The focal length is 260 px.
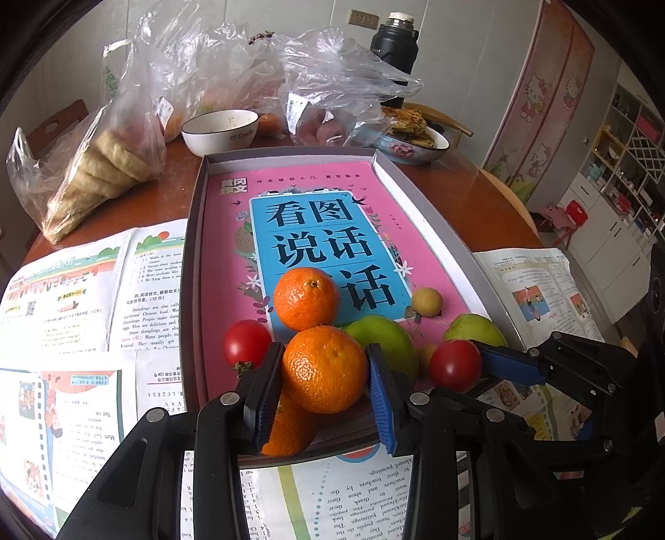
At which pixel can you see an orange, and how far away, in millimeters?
(325, 369), 97 millimeters

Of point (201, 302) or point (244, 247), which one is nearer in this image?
point (201, 302)

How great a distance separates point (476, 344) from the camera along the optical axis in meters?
0.13

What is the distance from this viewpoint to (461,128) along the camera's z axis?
3.035 ft

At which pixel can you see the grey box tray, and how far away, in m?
(192, 249), 0.179 m

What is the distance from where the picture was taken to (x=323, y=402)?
9.7 centimetres

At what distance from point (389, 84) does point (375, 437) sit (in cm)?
40.1

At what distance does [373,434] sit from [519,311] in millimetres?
227

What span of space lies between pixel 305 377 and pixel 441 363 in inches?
2.77

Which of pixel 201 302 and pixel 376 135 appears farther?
pixel 376 135

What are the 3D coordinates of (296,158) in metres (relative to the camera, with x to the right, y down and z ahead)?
(-0.039, -0.157, 0.294)

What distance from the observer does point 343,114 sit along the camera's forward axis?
304mm

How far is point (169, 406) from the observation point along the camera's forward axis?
132mm

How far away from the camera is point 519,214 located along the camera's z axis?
0.38 meters

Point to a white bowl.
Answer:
(220, 131)

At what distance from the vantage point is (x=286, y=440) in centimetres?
9.9

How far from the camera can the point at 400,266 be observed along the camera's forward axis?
0.22m

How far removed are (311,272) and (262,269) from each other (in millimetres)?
63

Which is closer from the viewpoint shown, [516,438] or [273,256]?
[516,438]

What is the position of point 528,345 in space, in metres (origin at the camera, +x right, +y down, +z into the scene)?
(0.208, 0.064, 0.200)
